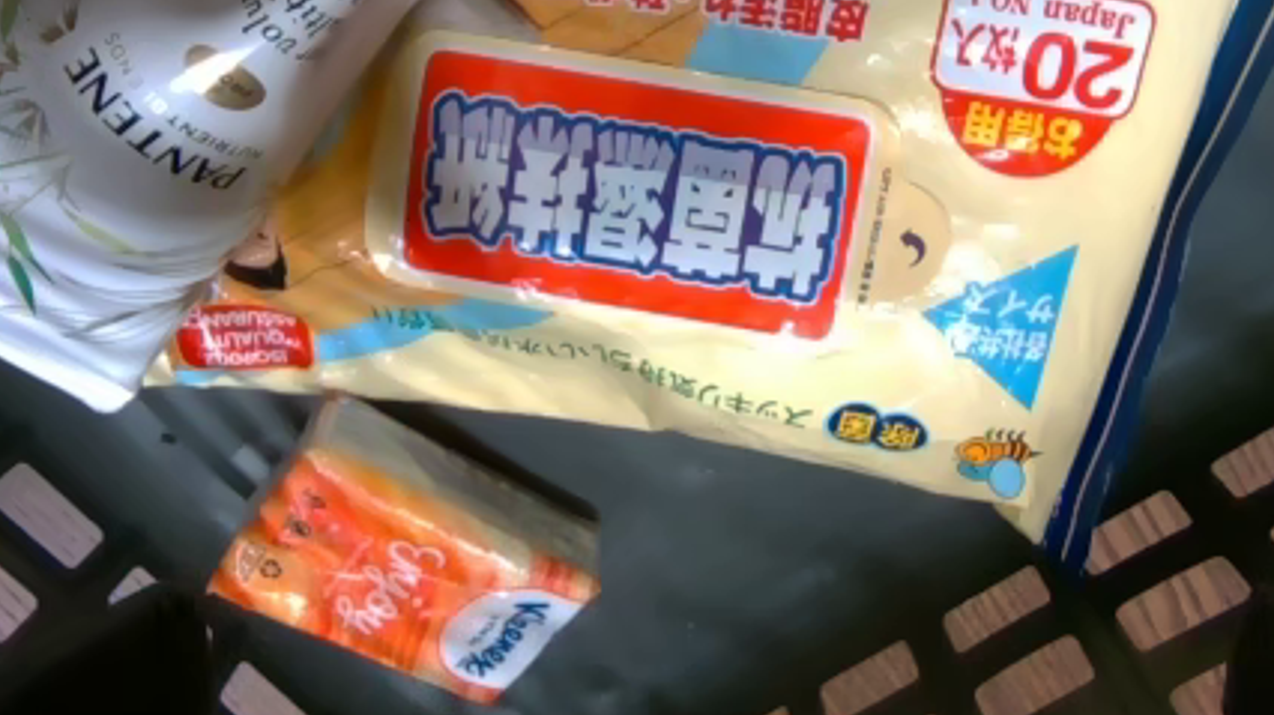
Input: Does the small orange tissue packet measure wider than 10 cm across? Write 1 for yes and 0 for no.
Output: 0
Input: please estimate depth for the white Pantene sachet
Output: 13.6 cm
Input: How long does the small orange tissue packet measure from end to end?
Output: 7.2 cm
